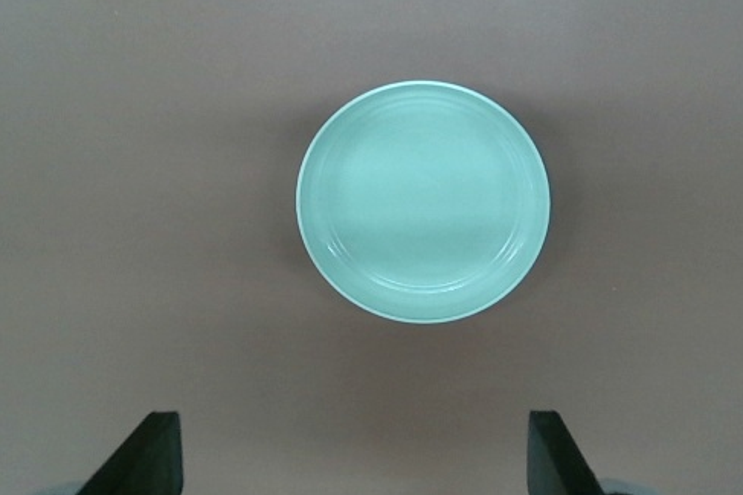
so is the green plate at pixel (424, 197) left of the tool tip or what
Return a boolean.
false
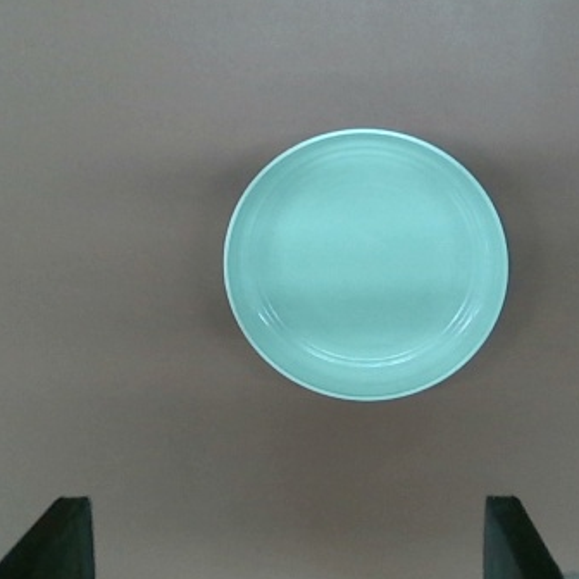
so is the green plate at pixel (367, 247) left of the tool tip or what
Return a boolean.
false
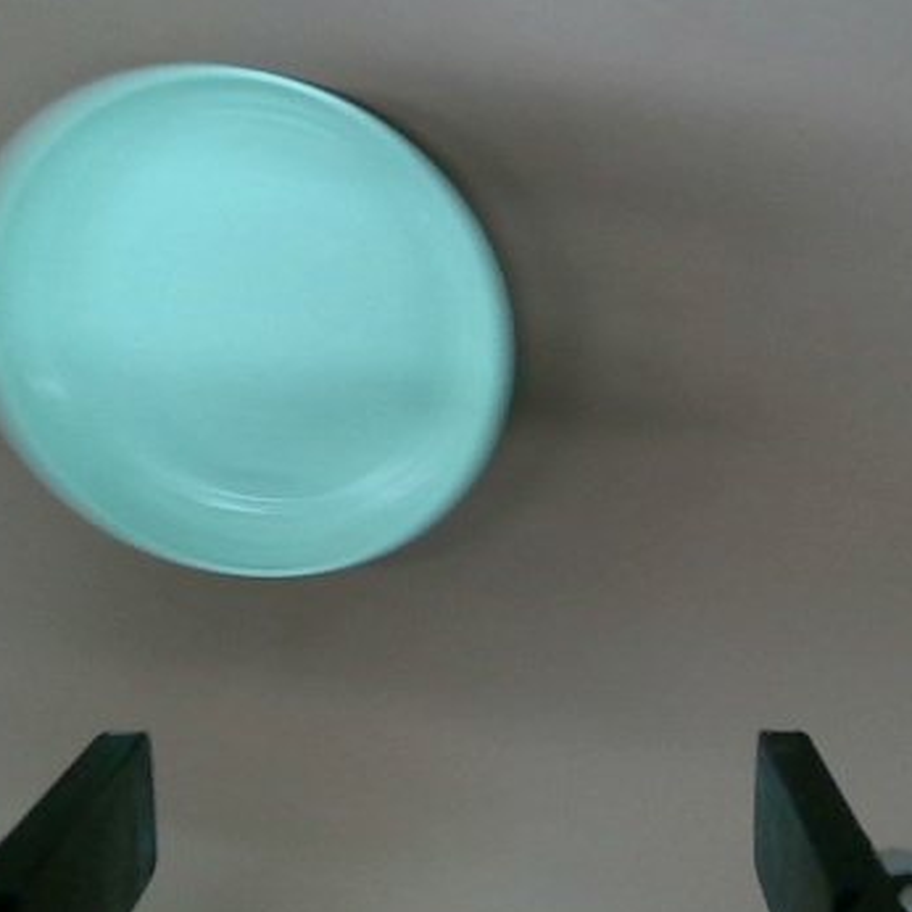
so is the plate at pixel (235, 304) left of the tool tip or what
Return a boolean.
true
